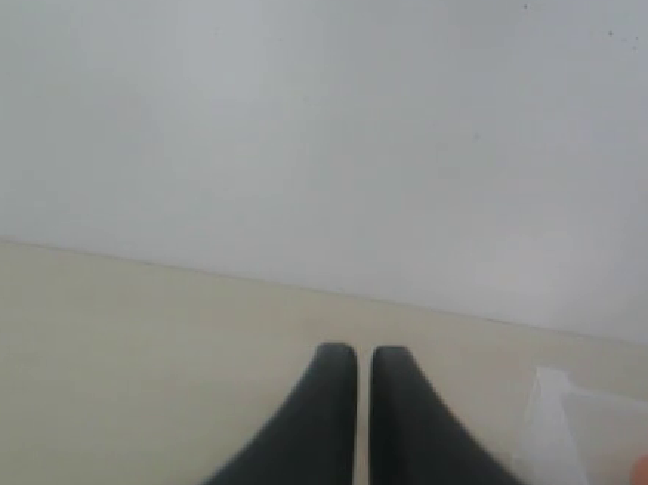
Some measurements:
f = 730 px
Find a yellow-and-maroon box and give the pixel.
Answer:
Not in the image
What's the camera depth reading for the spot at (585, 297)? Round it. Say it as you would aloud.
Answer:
Sixty-eight centimetres
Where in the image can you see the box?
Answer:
(570, 426)
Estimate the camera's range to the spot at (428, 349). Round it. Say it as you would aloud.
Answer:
Sixty-three centimetres
